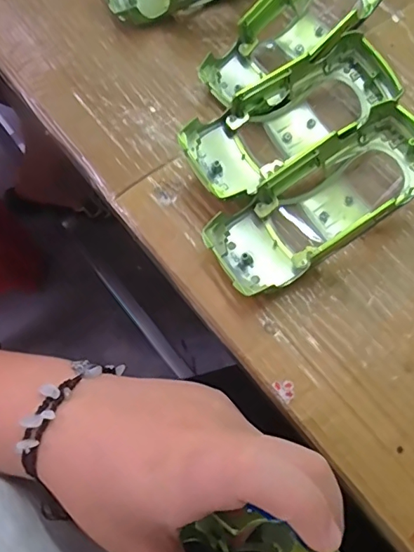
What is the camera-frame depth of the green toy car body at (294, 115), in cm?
29.4
